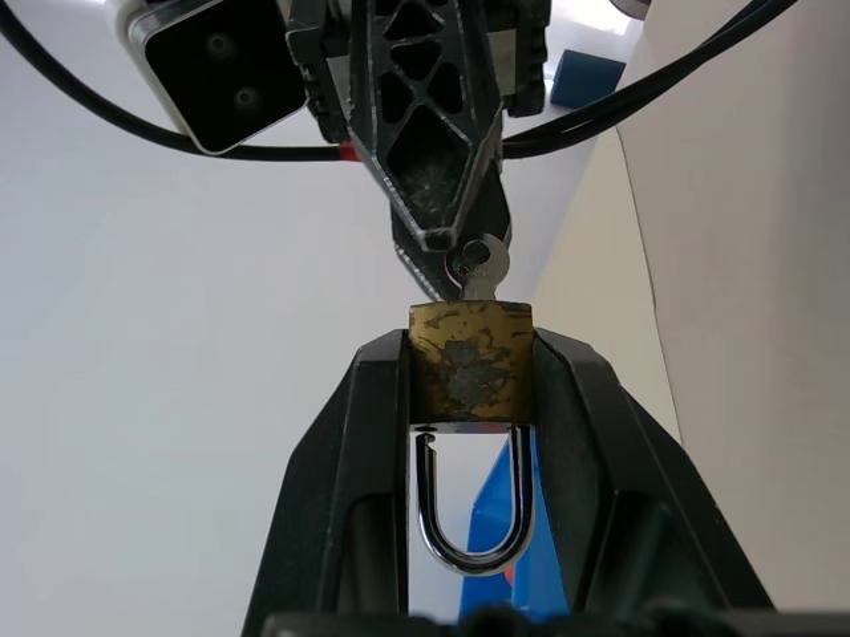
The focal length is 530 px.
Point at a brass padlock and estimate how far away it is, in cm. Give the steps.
Position in the image: (469, 374)
Edge pixels: (470, 300), (472, 422)
Size in the image = √((472 - 470)² + (422 - 300)²) = 122 px
Real size ≈ 2.1 cm
Depth = focal length × real size / size in the image = 530 × 2.1 / 122 = 9.1 cm
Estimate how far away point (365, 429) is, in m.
0.067
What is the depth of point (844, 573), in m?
0.207
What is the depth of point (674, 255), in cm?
40.8
